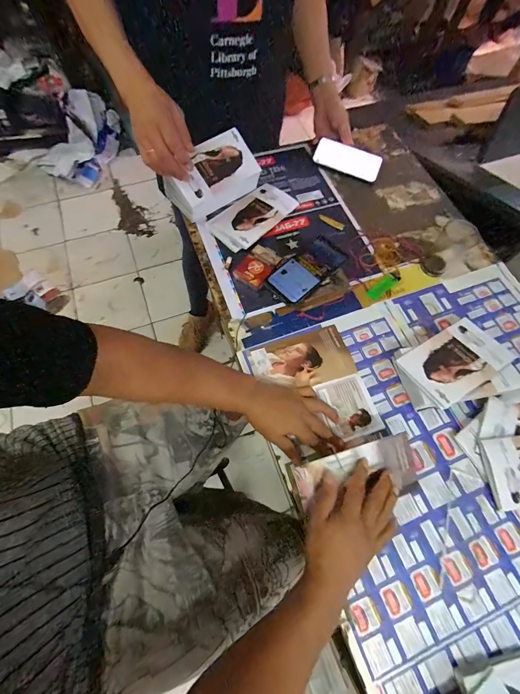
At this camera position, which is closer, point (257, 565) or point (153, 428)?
point (257, 565)

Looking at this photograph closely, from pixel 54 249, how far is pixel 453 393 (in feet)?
6.032

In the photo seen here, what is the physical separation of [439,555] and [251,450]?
2.606 ft

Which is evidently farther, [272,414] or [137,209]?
[137,209]

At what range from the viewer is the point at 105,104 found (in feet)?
5.269

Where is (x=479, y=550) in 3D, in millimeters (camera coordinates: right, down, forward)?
(317, 294, 443)

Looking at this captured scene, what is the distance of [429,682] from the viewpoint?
1.263 feet

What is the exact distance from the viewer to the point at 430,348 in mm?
520

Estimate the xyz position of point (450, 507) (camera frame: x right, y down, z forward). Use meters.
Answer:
(0.287, 0.240, 0.462)

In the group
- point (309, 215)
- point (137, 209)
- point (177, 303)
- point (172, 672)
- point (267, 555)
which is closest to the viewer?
point (172, 672)

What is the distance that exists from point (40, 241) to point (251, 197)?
4.808 ft

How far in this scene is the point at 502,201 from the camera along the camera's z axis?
72.3cm

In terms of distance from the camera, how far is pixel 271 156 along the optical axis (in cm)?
76.2

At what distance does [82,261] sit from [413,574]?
175.9cm

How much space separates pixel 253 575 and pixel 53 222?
6.343ft

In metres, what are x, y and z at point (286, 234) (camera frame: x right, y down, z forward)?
(0.058, -0.244, 0.663)

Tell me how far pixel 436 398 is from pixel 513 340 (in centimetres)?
25.4

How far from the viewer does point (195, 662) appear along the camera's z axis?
358 millimetres

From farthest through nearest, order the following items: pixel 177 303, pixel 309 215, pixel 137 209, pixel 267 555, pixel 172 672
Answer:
1. pixel 137 209
2. pixel 177 303
3. pixel 309 215
4. pixel 267 555
5. pixel 172 672

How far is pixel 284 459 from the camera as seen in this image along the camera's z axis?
19.05 inches

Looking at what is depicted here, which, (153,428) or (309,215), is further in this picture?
(309,215)

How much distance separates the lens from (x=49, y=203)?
1691 mm

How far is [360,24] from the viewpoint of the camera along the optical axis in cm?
177.3
